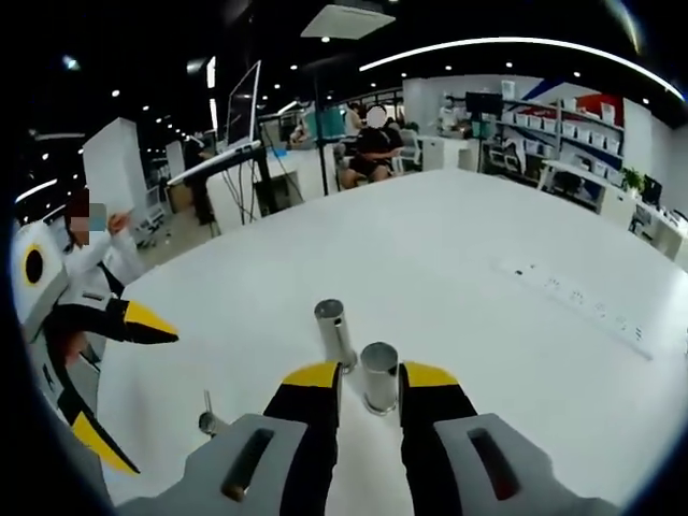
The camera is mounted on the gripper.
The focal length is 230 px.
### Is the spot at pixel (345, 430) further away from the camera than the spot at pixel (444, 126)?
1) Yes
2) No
2

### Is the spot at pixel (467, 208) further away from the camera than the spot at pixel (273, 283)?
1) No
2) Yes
2

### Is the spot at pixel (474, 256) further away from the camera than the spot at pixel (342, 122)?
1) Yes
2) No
2

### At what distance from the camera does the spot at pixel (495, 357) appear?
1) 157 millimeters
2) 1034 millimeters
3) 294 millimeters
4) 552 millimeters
1

